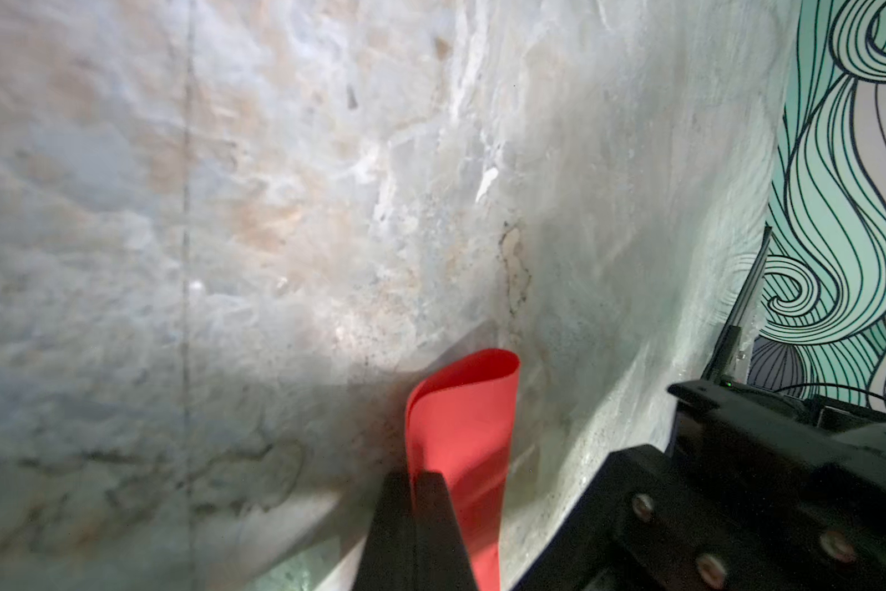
The in-plane displacement between the gripper axis and the red paper at <462, 412> amounts to 1.4 cm to the right and 0.8 cm up.
The camera sees the red paper at <462, 412> at a depth of 10.8 cm.
